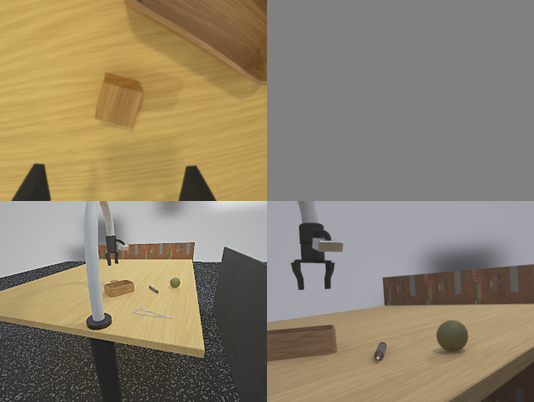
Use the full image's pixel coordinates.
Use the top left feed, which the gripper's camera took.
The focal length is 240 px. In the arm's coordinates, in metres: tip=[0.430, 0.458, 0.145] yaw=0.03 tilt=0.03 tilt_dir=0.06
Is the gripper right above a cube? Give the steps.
Cube: pixel (118, 100)
Going straight down, the gripper lands at: (112, 106)
Offset right in the image: about 0.005 m
Offset up in the image: about 0.006 m
Image right, in the arm's axes = (cos(yaw), sin(yaw)) = (cos(0.03), sin(0.03)) = (1.000, 0.030)
Image up, in the arm's axes = (-sin(yaw), cos(yaw)) = (-0.030, 1.000)
Move = offset right * image right + offset up * image up = 0.005 * (1.000, 0.030) + 0.006 * (-0.030, 1.000) = (0.005, 0.006) m
New position = tip + move = (0.430, 0.458) + (0.005, 0.006) = (0.435, 0.464) m
Distance to move = sqrt(0.005^2 + 0.006^2) = 0.008 m
Lined up (within 0.02 m)? 0.008 < 0.02, so yes
